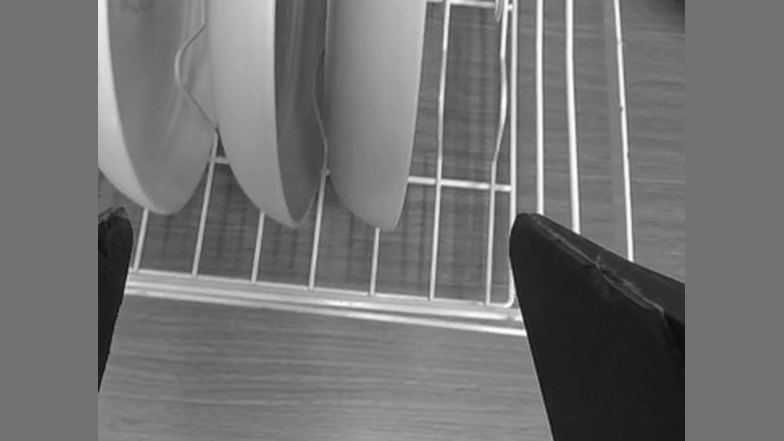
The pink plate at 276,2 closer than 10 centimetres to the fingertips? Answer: yes
